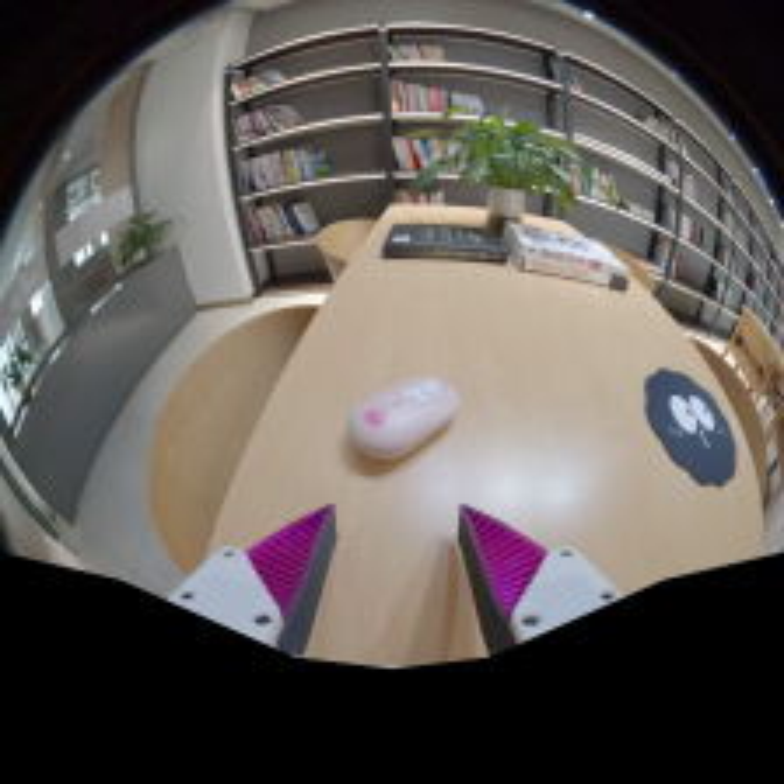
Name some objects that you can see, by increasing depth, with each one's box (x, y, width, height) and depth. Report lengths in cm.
pink computer mouse: [350, 378, 108, 80], 23.8 cm
wooden chair: [147, 304, 171, 270], 40.0 cm
green potted plant: [410, 108, 210, 123], 47.0 cm
white book: [504, 220, 126, 70], 48.9 cm
black book: [385, 224, 123, 38], 56.7 cm
wooden chair: [606, 245, 48, 49], 70.8 cm
wooden chair: [318, 220, 56, 60], 89.4 cm
white book: [294, 203, 28, 31], 186.4 cm

